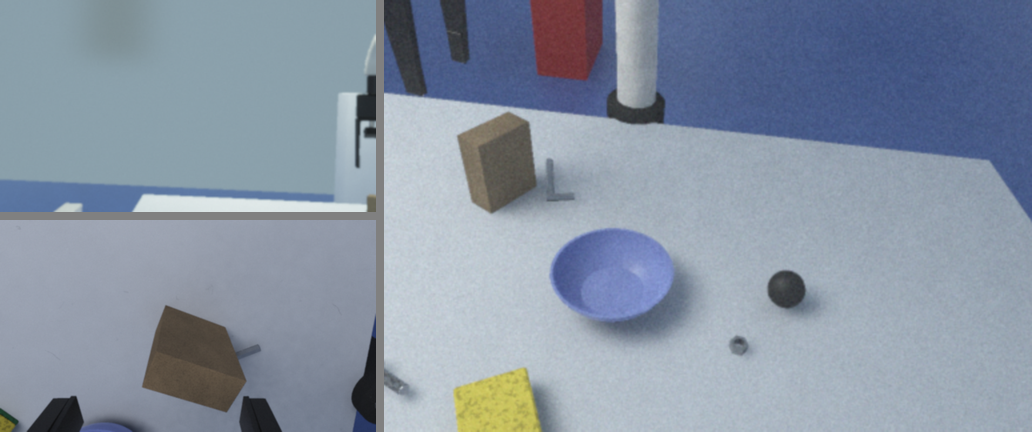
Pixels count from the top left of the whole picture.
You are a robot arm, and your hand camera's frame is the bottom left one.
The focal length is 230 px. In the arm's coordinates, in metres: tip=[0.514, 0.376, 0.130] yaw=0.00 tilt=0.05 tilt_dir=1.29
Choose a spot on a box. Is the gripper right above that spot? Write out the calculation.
Box: at (194, 361)
Going straight down, the gripper lands at: (173, 295)
Error right in the image ~ 0.017 m
Error up in the image ~ -0.020 m
Image right, in the arm's axes = (cos(yaw), sin(yaw)) = (cos(0.00), sin(0.00)) = (1.000, 0.000)
Image up, in the arm's axes = (-sin(yaw), cos(yaw)) = (0.000, 1.000)
Move = error right * image right + error up * image up = 0.017 * (1.000, 0.000) + (-0.020) * (0.000, 1.000) = (0.017, -0.020) m
Goal = tip + move = (0.514, 0.376) + (0.017, -0.020) = (0.531, 0.356) m
Distance to move = sqrt(0.017**2 + (-0.020)**2) = 0.026 m
Lined up (within 0.02 m)? 0.026 >= 0.02, so no
